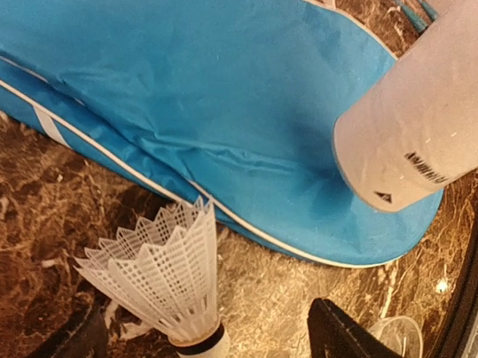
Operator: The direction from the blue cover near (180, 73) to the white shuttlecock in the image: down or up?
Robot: Down.
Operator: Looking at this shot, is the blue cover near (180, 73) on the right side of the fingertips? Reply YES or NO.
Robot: NO.
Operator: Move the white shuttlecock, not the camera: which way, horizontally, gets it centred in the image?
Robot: Right.
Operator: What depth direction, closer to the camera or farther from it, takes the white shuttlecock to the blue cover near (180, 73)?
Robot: Farther.
